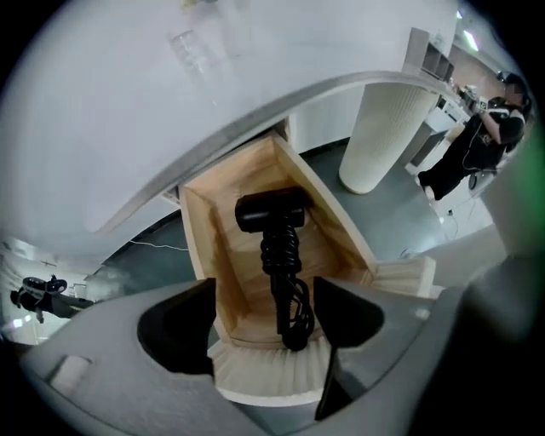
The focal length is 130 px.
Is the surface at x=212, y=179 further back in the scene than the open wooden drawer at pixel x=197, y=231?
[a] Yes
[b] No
[a]
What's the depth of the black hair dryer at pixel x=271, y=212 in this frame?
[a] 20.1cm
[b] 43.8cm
[a]
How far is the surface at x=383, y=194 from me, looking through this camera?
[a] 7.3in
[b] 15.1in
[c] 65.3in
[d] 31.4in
[d]
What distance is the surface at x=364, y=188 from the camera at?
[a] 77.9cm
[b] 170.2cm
[a]
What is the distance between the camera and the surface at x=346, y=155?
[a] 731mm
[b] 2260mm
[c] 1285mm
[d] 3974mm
[a]
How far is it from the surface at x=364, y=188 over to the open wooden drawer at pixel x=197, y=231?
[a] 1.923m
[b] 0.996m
[b]
